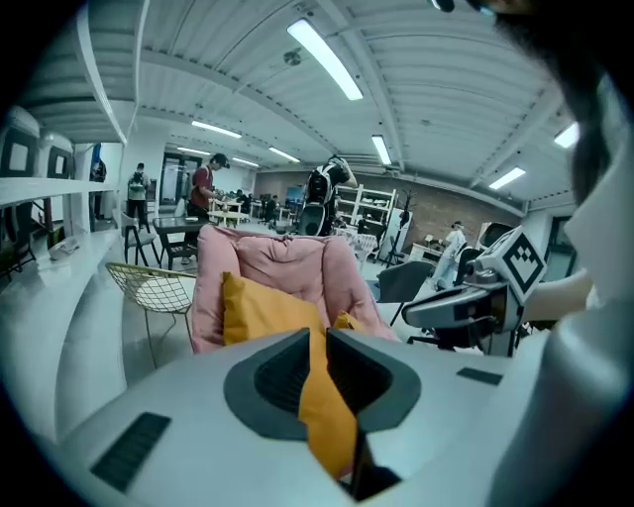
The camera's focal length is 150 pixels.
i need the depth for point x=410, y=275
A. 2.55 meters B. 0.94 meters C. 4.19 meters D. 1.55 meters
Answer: B. 0.94 meters
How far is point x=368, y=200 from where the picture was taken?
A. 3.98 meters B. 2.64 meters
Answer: A. 3.98 meters
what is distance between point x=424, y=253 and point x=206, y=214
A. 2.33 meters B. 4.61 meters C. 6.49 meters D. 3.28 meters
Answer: B. 4.61 meters
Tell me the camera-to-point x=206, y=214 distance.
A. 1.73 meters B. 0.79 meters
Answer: A. 1.73 meters
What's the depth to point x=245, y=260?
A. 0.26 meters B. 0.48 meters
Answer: B. 0.48 meters
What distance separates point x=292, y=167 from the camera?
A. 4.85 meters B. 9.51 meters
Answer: A. 4.85 meters
